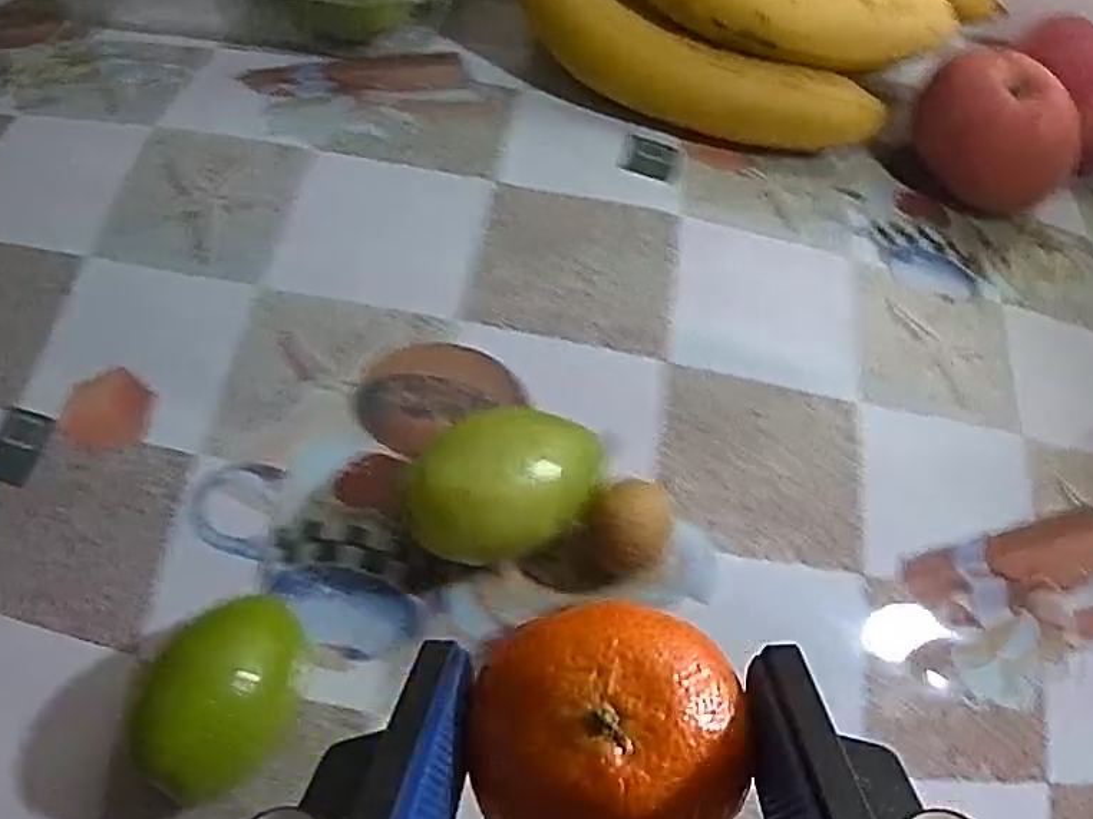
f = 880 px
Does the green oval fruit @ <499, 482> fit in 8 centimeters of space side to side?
Yes.

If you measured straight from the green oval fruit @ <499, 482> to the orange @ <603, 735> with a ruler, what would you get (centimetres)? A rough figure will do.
12 centimeters.

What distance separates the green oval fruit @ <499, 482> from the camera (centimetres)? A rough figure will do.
22 centimeters.

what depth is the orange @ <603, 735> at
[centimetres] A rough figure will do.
10 centimeters.

